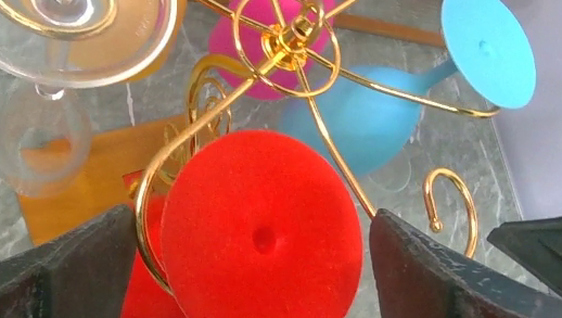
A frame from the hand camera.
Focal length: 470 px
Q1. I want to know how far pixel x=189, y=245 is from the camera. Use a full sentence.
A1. The z-distance from the camera to pixel x=189, y=245 is 13.9 centimetres.

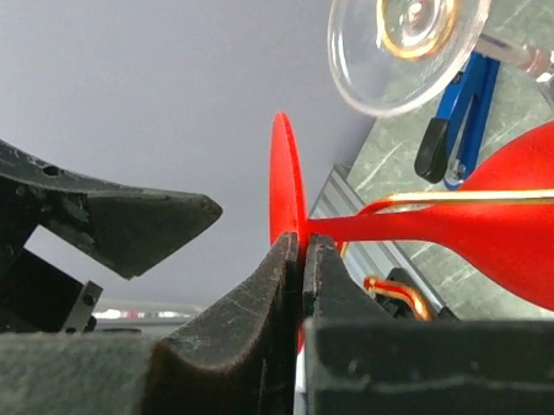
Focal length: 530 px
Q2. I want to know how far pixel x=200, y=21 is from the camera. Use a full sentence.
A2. The z-distance from the camera to pixel x=200, y=21 is 57.4 centimetres.

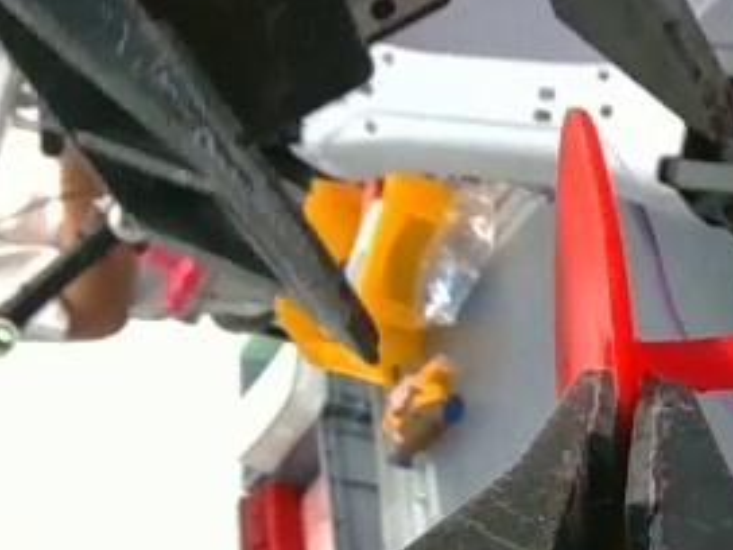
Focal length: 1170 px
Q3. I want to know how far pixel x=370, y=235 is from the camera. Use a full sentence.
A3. The z-distance from the camera to pixel x=370, y=235 is 95.9 centimetres.

